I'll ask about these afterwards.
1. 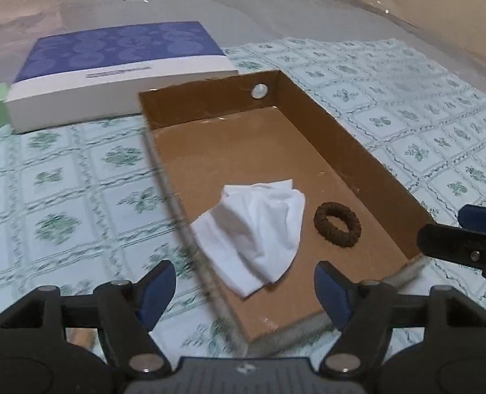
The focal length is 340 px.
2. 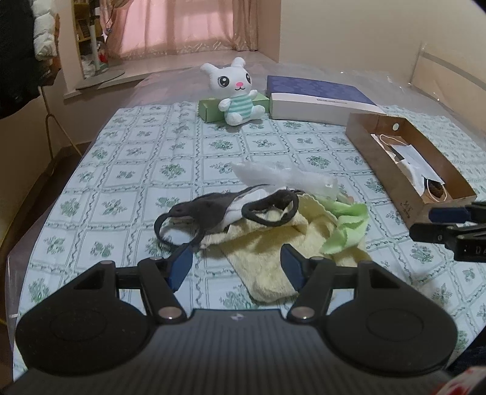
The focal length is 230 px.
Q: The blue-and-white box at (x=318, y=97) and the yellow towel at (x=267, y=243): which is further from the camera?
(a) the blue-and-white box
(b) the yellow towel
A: (a)
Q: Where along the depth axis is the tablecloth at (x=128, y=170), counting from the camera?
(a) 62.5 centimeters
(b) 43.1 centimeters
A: (b)
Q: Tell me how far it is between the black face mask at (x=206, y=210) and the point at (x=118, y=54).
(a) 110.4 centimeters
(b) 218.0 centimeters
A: (b)
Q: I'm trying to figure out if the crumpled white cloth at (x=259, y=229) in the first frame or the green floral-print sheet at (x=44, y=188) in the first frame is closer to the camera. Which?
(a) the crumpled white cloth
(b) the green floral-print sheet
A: (a)
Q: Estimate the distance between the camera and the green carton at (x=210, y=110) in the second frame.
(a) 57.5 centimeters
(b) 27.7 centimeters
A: (a)
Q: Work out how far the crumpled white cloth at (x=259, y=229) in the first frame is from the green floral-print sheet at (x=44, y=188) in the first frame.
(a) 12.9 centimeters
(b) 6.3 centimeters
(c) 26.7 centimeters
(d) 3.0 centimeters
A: (c)
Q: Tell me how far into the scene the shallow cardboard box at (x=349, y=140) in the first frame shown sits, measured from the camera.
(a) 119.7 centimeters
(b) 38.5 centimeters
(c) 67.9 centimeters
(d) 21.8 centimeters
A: (b)
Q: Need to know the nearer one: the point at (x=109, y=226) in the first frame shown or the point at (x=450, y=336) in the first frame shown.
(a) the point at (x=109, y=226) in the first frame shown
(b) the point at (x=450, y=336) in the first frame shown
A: (b)
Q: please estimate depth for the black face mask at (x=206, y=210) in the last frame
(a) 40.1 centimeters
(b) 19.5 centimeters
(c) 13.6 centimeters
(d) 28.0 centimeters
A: (d)
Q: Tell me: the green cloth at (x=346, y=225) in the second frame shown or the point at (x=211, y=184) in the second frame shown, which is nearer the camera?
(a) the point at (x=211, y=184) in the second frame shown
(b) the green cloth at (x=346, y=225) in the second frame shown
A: (b)
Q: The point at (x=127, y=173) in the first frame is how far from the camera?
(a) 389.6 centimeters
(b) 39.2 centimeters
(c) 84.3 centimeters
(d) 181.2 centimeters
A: (b)
